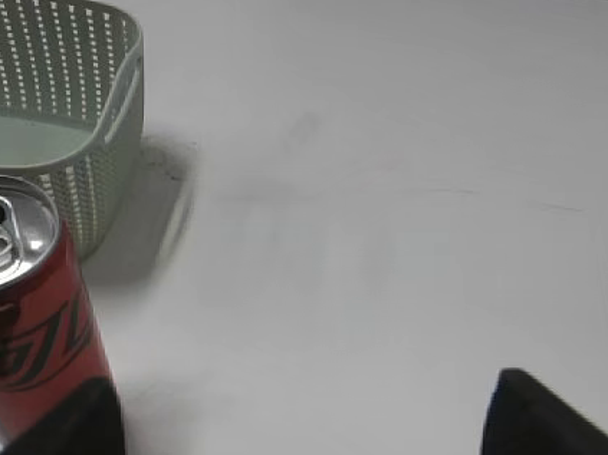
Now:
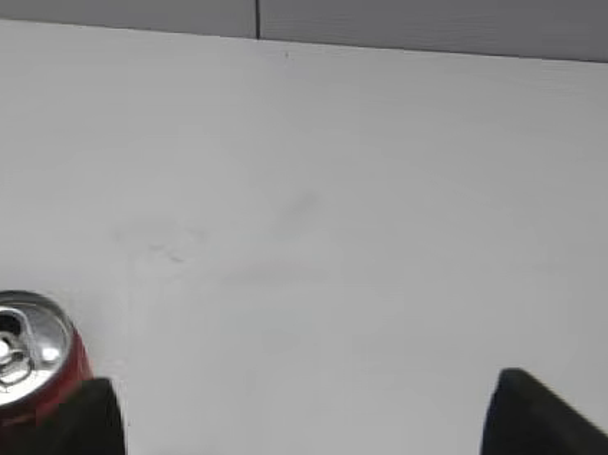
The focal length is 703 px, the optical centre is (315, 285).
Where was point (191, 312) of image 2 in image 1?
[188, 231]
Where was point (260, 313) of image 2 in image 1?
[259, 237]
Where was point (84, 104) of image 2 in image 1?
hidden
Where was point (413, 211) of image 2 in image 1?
[423, 143]
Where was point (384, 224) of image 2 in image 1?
[393, 154]
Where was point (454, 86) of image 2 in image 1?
[476, 16]
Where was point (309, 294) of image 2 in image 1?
[311, 221]
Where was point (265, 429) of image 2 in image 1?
[257, 353]
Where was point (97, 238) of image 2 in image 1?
hidden
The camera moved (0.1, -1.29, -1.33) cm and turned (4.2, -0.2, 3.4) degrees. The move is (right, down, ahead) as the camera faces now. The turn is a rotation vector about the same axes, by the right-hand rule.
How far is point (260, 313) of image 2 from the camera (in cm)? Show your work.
Same point in image 1: (259, 237)
Lens distortion: small
Without the rotation = (259, 237) rotated by (-4.2, 0.2, -3.4) degrees = (260, 292)
Parallax in y = 292 - 313 = -21 px
Pixels from centre = 292 - 285 = 7 px
Depth = (focal length * move down - pixels from centre * move ahead) / parallax = (703 * (-1.29) - 7 * (-1.33)) / (-21) = (-906.87 - (-9.31)) / (-21) = -897.56 / (-21) = 42.7 cm
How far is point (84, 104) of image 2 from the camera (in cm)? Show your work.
Same point in image 1: hidden, so can't triangulate
Estimated depth ~ 56.9 cm
